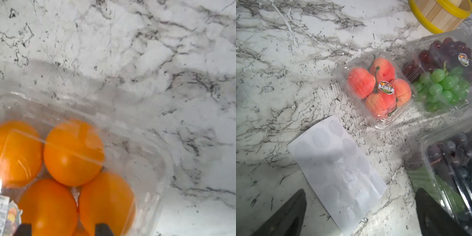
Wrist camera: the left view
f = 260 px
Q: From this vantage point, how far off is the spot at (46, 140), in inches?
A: 5.4 inches
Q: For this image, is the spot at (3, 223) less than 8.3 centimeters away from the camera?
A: no
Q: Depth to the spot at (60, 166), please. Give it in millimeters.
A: 134 millimeters
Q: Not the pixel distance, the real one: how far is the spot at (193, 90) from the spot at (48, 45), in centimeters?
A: 9.6 centimeters
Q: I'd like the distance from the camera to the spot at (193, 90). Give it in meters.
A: 0.176 meters
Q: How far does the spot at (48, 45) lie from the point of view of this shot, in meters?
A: 0.149 meters
